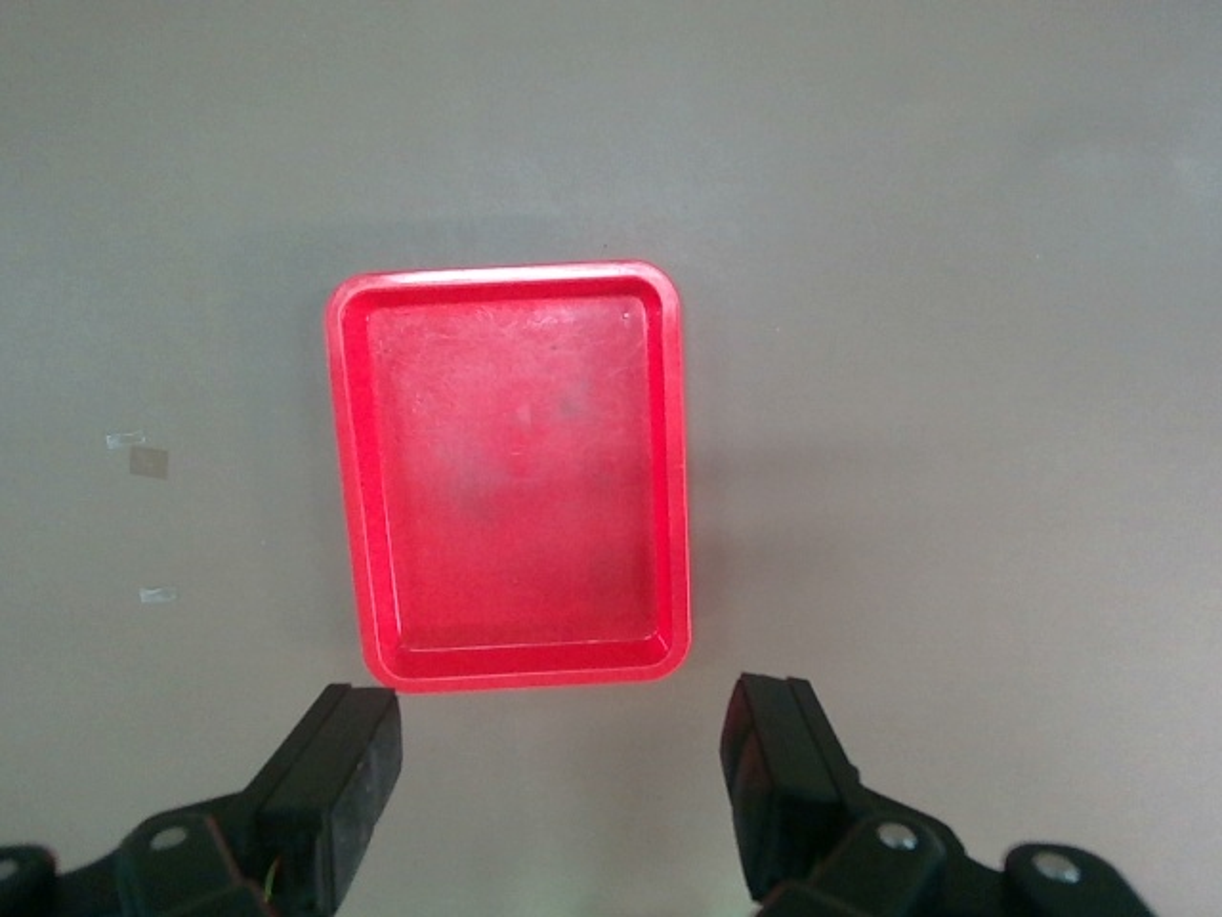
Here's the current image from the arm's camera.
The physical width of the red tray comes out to 26 cm.
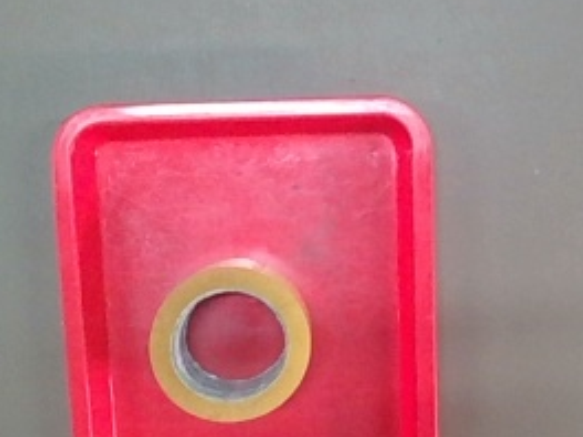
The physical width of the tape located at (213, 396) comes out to 11 cm.
